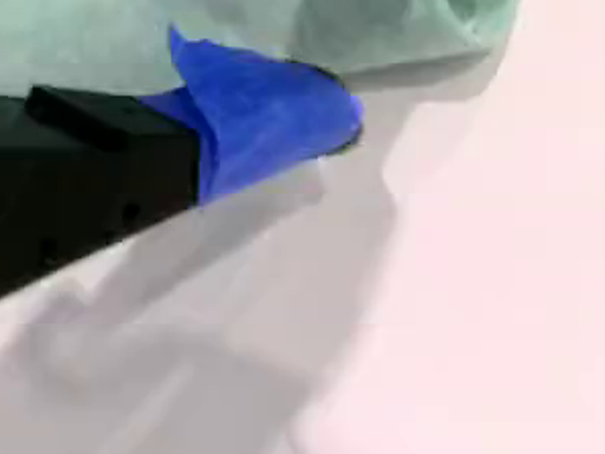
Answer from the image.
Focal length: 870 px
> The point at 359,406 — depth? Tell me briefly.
Its depth is about 16.3cm.
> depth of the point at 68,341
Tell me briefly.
Depth: 19.3cm.
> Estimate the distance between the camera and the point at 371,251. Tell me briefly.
16.8cm.
